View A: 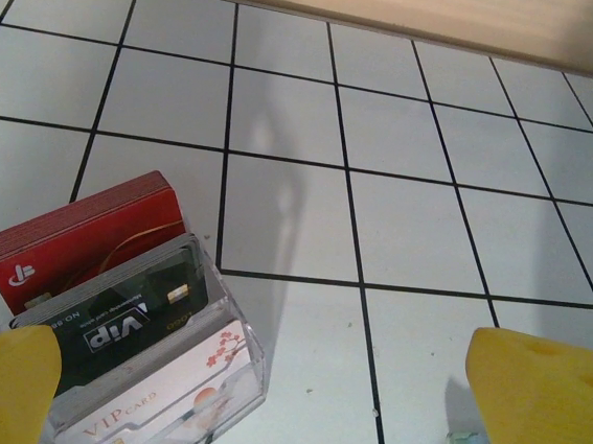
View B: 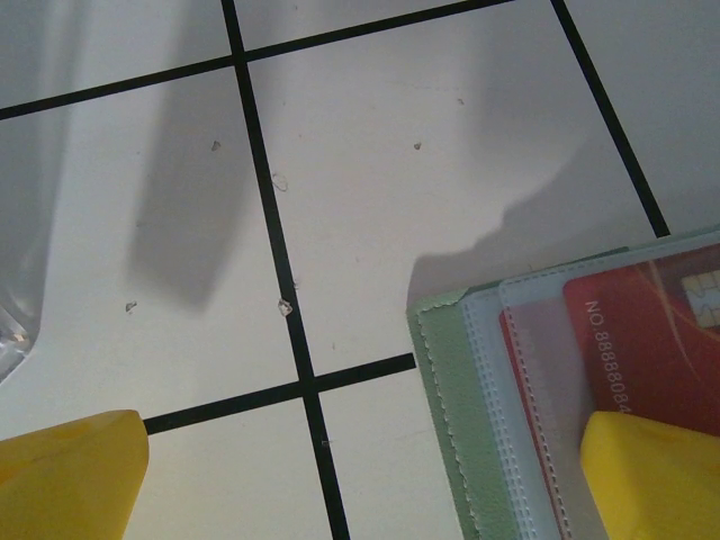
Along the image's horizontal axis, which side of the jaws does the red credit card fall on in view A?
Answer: left
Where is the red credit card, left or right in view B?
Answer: right
